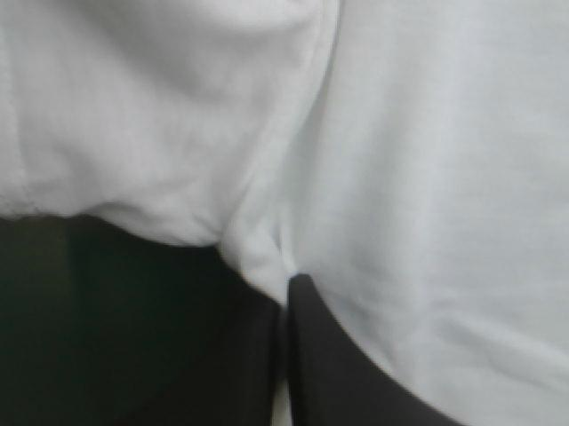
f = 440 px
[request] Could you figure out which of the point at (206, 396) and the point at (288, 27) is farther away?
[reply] the point at (288, 27)
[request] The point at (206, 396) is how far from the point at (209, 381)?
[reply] 0.4 cm
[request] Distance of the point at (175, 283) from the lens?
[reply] 11.9 cm
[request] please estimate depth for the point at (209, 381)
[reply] 7.0 cm
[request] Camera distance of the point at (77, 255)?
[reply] 11.5 cm
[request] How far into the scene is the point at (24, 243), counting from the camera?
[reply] 11.3 cm
